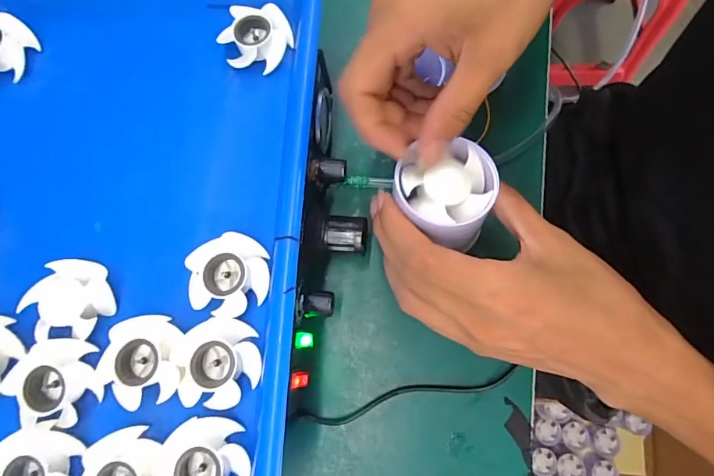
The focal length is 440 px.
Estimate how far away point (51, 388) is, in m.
0.220
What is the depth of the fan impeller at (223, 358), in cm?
23.0
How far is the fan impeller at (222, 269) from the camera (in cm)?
24.1
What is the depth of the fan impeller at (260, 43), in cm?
27.9
